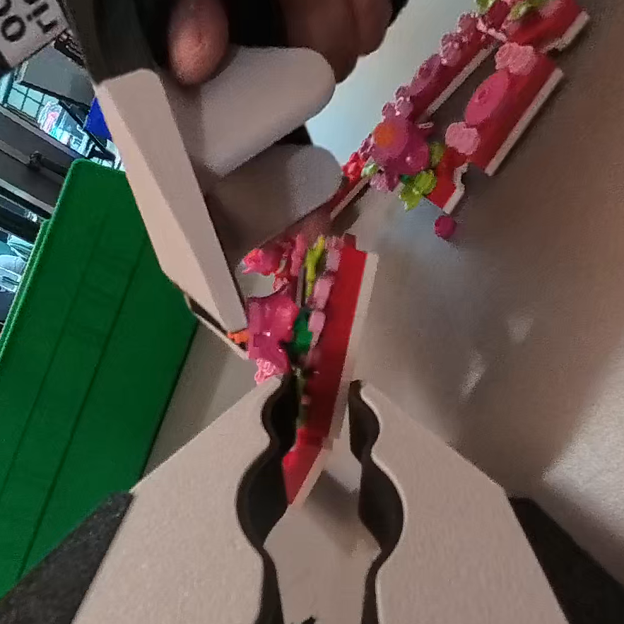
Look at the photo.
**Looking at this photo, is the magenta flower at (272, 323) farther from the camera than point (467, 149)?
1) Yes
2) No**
2

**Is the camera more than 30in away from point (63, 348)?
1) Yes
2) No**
2

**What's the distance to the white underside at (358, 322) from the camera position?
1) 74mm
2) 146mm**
2

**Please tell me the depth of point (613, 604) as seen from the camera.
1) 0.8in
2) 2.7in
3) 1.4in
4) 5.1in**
2

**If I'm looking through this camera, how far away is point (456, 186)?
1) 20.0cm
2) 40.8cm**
1

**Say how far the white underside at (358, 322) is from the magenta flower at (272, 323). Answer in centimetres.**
2.2cm

